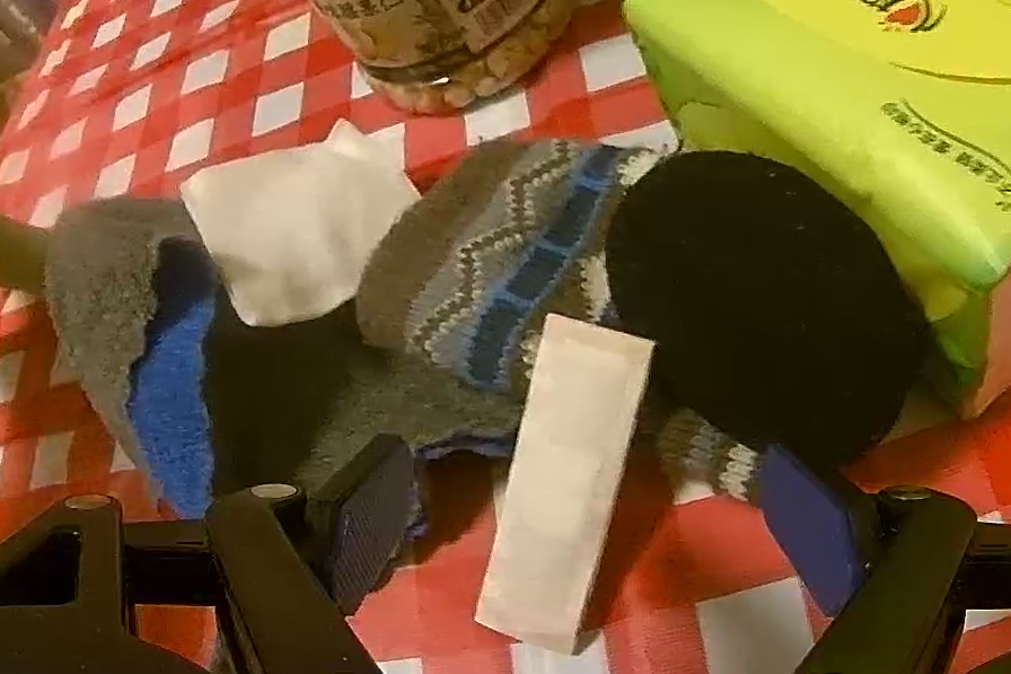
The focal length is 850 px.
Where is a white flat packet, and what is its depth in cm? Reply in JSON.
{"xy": [572, 473], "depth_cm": 21.0}
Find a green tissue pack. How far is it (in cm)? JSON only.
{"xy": [926, 101], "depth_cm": 16.5}
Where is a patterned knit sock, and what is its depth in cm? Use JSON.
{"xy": [474, 260], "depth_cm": 24.4}
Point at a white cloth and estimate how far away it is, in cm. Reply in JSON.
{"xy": [300, 226], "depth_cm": 26.2}
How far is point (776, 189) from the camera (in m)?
0.185
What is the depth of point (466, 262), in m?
0.245
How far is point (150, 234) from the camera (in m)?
0.230
